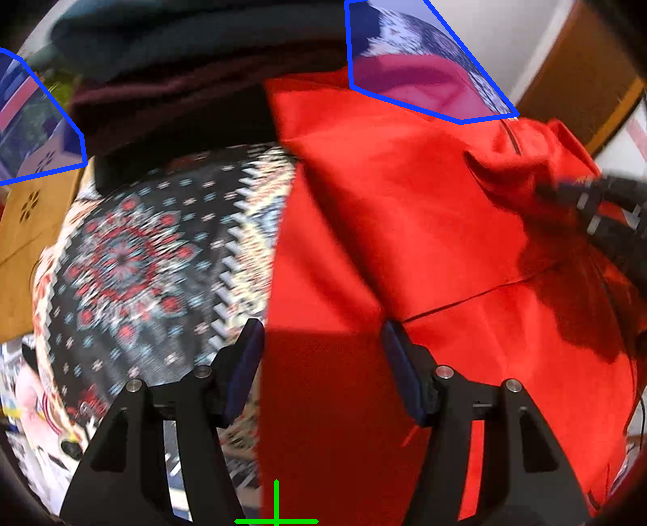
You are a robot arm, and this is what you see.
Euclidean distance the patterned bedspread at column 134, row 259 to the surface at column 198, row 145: 10.6 centimeters
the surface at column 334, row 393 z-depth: 11.5 centimeters
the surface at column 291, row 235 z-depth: 14.4 centimeters
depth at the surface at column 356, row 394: 11.4 centimeters
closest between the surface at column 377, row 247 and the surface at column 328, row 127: the surface at column 377, row 247
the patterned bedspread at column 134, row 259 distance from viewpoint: 12.8 centimeters
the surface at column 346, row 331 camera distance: 12.7 centimeters
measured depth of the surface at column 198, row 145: 17.0 centimeters
